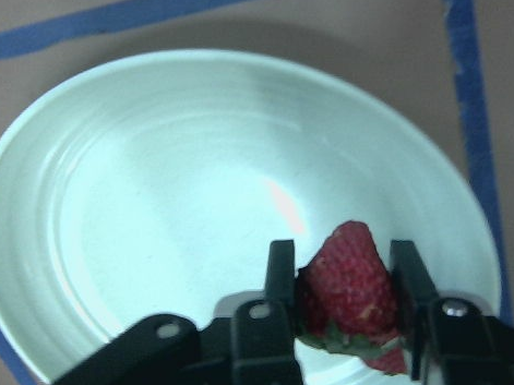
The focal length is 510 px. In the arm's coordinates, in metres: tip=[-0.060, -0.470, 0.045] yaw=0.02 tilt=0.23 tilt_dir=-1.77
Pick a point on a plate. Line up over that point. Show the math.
Plate: at (138, 193)
Where the gripper would land: (344, 272)
Offset right in the image: about -0.081 m
Offset up in the image: about 0.005 m
Image right, in the arm's axes = (cos(yaw), sin(yaw)) = (cos(0.02), sin(0.02)) = (1.000, 0.020)
Image up, in the arm's axes = (-sin(yaw), cos(yaw)) = (-0.020, 1.000)
Move = offset right * image right + offset up * image up = -0.081 * (1.000, 0.020) + 0.005 * (-0.020, 1.000) = (-0.081, 0.003) m
New position = tip + move = (-0.060, -0.470) + (-0.081, 0.003) = (-0.141, -0.467) m
Length of the move = sqrt((-0.081)^2 + 0.003^2) = 0.081 m
Already lined up (within 0.02 m)? 0.081 >= 0.02, so no
